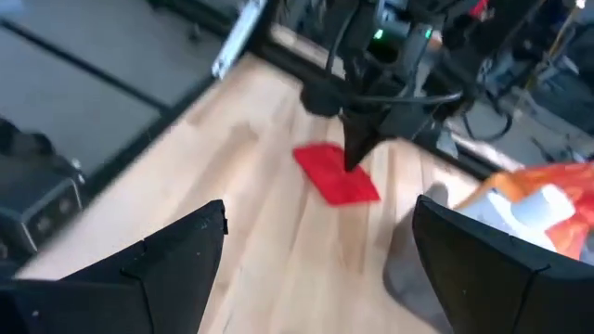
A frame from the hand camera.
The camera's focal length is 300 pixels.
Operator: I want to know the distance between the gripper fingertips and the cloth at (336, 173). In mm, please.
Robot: Straight-line range from the fingertips to the cloth at (336, 173): 321 millimeters.
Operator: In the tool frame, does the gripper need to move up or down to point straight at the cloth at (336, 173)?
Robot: In the gripper's frame, the vertical direction toward the cloth at (336, 173) is down.
